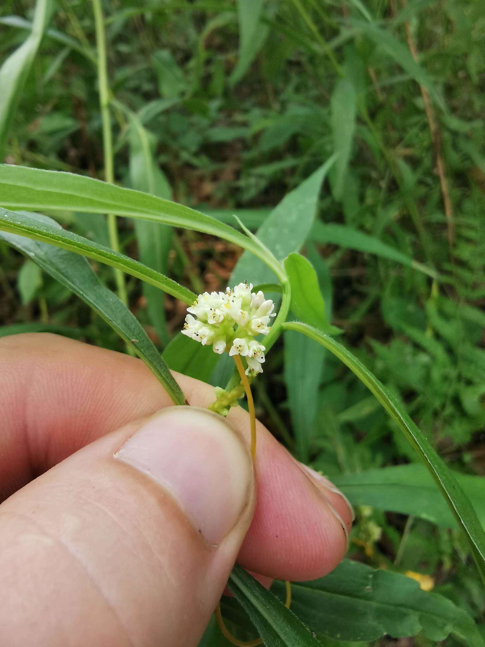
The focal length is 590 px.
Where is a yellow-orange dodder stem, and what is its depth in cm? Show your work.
Location: (249, 403)
Edge pixels: (237, 355), (253, 460)
Apparent size = √((253 − 237)² + (460 − 355)²) = 106 px
Real size ≈ 1.7 cm
Distance = focal length × real size ÷ apparent size = 590 × 1.7 ÷ 106 = 9.5 cm
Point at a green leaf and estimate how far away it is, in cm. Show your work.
Location: (143, 228)
Edge pixels: (133, 114), (164, 345)
Apparent size = √((164 − 133)² + (345 − 114)²) = 233 px
Real size ≈ 6.6 cm
Distance = focal length × real size ÷ apparent size = 590 × 6.6 ÷ 233 = 16.7 cm
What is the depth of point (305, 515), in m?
0.119
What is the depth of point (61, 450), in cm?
12.5
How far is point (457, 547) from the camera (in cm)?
14.8
